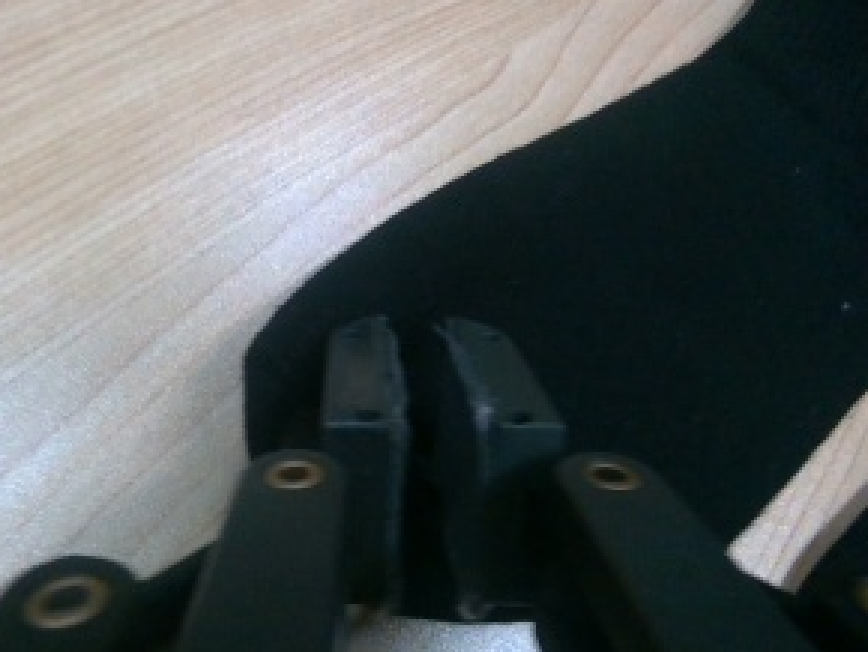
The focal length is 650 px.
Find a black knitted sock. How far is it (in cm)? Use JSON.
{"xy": [716, 249], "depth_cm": 13.4}
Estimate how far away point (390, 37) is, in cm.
15.2
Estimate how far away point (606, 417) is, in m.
0.107
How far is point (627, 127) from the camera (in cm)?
14.8
